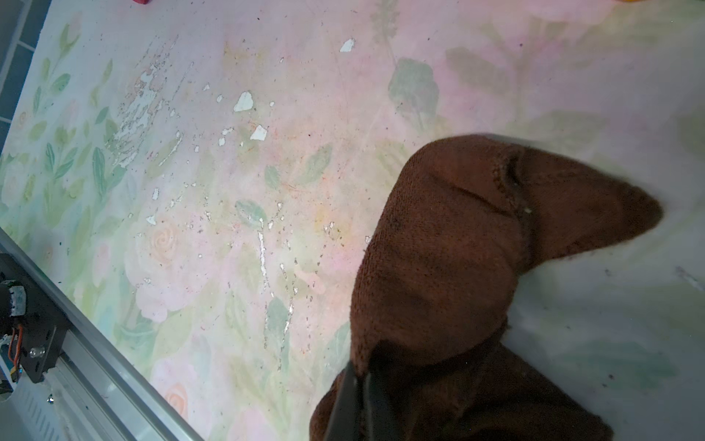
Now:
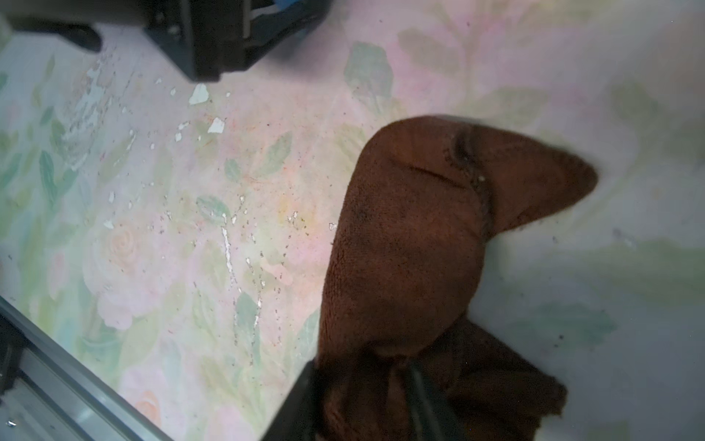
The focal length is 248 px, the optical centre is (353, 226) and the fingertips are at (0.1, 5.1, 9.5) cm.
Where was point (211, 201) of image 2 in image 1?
[250, 205]
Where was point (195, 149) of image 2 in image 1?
[237, 154]
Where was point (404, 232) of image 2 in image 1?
[436, 249]
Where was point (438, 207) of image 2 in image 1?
[476, 231]
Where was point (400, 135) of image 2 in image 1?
[445, 153]
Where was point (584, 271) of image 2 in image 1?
[640, 309]
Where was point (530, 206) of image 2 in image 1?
[582, 236]
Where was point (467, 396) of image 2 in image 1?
[502, 428]
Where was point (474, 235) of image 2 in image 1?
[511, 265]
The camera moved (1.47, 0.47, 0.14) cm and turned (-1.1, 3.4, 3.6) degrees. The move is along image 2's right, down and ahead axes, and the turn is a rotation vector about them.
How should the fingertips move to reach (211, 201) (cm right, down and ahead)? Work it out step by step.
Same point in image 1: (250, 205)
Lens distortion: small
Corrected for the turn = (250, 205) rotated by (1.1, -3.4, -3.6) degrees = (231, 207)
Shift in x = 231 - 211 = 20 px
Pixels from centre = 231 - 353 = -122 px
Depth = (focal length * move right - pixels from centre * move ahead) / shift = (248 * 1.47 - (-122) * 0.14) / 20 = (364.56 - (-17.08)) / 20 = 381.64 / 20 = 19.1 cm
Right of the camera = (x - centre x) * depth / focal length = (211 - 353) * 19.1 / 248 = -10.9 cm
Down from the camera = (y - centre y) * depth / focal length = (201 - 226) * 19.1 / 248 = -1.9 cm
From the fingertips = (right, down, depth) - fingertips = (-10.9, -1.9, 19.1) - (0.1, 5.1, 9.5) = (-11.0, -7.0, 9.6) cm
Between the fingers? no
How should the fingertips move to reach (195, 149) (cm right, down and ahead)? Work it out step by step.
Same point in image 1: (237, 154)
Lens distortion: small
Corrected for the turn = (237, 154) rotated by (1.1, -3.4, -3.6) degrees = (213, 155)
Shift in x = 213 - 195 = 18 px
Pixels from centre = 213 - 353 = -140 px
Depth = (focal length * move right - pixels from centre * move ahead) / shift = (248 * 1.47 - (-140) * 0.14) / 18 = (364.56 - (-19.6)) / 18 = 384.16 / 18 = 21.3 cm
Right of the camera ≈ -13.6 cm
Down from the camera ≈ -6.2 cm
From the fingertips = (right, down, depth) - fingertips = (-13.6, -6.2, 21.3) - (0.1, 5.1, 9.5) = (-13.7, -11.3, 11.8) cm
Between the fingers? no
